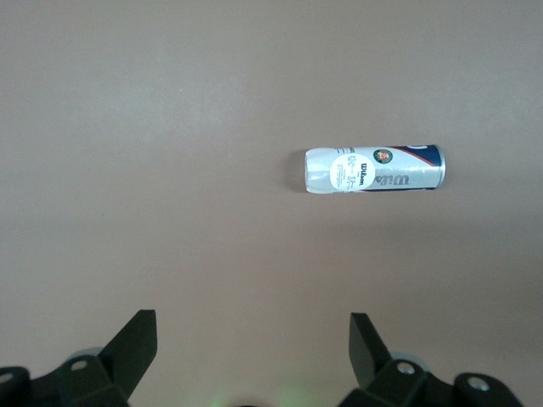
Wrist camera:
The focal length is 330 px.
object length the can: 21.3 cm.
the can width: 6.9 cm.
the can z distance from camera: 50.8 cm.
